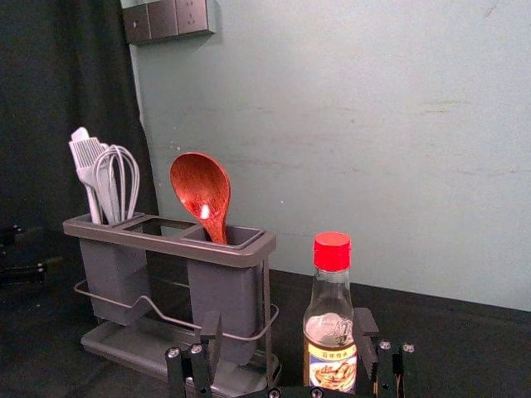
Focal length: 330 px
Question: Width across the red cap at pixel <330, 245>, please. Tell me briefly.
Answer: Around 2.7 centimetres across.

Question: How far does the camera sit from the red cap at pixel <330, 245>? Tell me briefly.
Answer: That's 24.9 centimetres.

